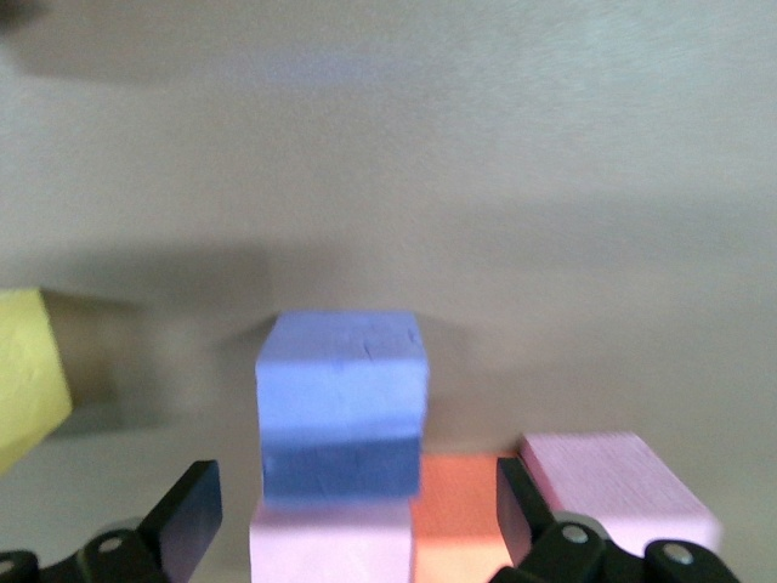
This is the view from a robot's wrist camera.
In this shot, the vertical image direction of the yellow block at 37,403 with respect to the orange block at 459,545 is up.
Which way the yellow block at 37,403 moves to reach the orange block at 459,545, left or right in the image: right.
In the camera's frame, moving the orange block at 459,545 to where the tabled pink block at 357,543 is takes 4 centimetres left, 0 centimetres up and 1 centimetre back.
